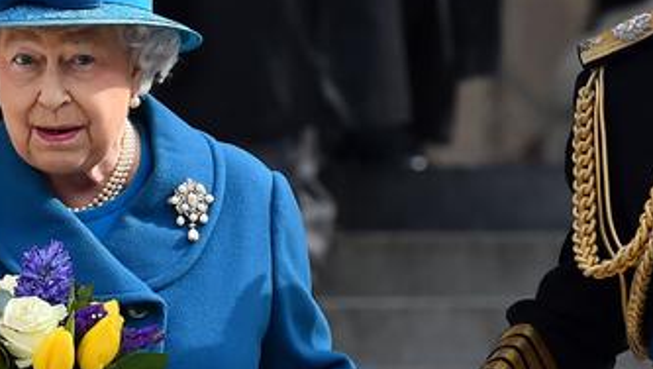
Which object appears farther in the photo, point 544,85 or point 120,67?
point 544,85

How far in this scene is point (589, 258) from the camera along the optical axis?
9486mm

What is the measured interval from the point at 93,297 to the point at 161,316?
0.15 meters

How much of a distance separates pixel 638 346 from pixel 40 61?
1.06 meters

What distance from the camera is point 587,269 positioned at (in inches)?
372

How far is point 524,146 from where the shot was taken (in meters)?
24.0

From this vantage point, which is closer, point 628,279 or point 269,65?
point 628,279

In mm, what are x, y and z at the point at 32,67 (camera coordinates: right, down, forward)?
(-423, -168, 9111)

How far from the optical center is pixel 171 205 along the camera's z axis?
939cm

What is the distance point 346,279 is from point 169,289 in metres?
7.10

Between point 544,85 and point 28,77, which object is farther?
point 544,85

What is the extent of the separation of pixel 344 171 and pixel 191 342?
27.3ft

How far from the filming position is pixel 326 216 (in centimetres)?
1607

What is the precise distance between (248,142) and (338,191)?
52.5 inches

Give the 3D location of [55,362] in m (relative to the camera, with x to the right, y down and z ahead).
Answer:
(-0.37, 0.24, 8.72)

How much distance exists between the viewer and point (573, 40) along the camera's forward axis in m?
24.1

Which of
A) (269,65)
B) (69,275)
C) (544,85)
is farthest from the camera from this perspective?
(544,85)

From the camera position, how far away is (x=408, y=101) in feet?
55.8

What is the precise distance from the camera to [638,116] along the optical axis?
956 cm

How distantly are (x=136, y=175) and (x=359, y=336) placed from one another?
5.91 metres

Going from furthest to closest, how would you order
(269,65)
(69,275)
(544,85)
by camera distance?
(544,85), (269,65), (69,275)

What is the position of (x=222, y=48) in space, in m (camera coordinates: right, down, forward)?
(-0.26, -0.35, 16.04)

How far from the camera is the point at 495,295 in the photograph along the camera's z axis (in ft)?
53.2
